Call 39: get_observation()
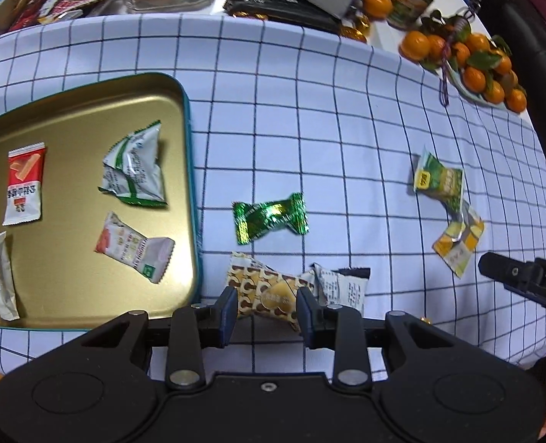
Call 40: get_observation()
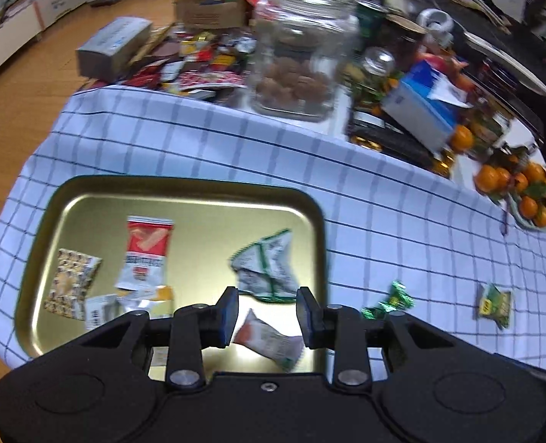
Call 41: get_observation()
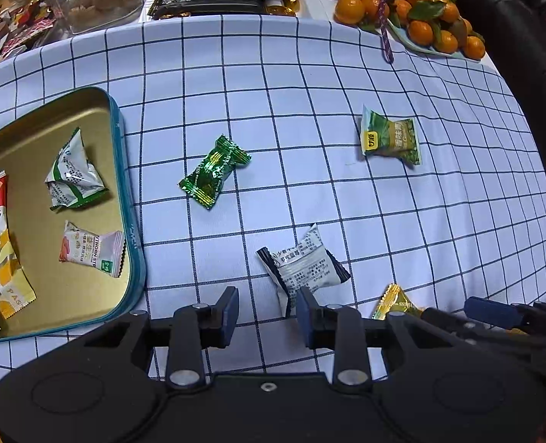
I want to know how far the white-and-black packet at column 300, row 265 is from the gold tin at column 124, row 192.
14.2 cm
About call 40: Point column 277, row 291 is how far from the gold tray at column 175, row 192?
15.1 cm
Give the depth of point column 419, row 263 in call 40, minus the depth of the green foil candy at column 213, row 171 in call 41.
8.2 cm
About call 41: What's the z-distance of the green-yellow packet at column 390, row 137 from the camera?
23.9 cm
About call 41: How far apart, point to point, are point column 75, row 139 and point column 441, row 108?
39.7 cm
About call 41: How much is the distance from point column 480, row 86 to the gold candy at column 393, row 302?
37.8 cm
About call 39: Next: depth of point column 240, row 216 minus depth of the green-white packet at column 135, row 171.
3.4 cm
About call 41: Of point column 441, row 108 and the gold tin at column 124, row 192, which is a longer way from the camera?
Point column 441, row 108
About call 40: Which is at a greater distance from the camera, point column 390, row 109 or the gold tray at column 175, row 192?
Point column 390, row 109
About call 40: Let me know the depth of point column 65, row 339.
21.2 cm
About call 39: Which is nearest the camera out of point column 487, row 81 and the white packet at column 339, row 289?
The white packet at column 339, row 289
